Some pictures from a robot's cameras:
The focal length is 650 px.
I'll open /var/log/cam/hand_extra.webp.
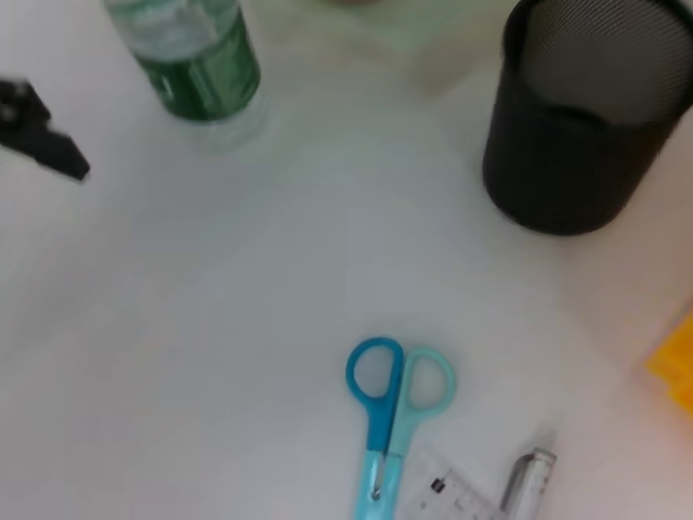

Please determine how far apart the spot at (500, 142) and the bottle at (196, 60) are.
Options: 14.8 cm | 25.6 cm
14.8 cm
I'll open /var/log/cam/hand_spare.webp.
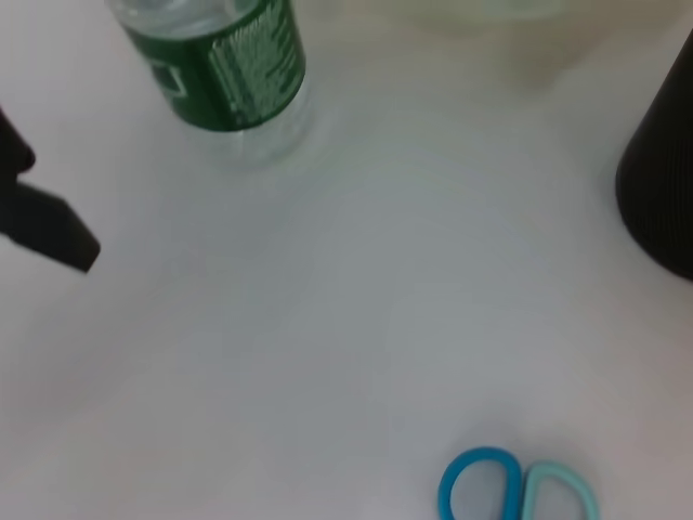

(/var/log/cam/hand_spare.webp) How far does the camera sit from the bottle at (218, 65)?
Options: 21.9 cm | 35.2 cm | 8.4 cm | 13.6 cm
21.9 cm
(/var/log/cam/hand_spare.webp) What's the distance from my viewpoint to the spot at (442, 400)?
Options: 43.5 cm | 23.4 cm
23.4 cm
